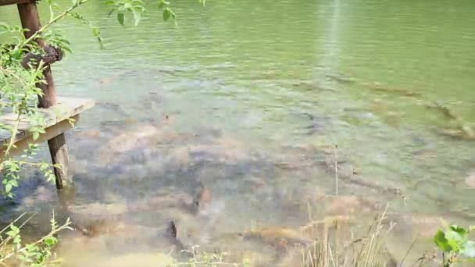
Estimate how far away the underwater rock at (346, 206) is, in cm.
377.1
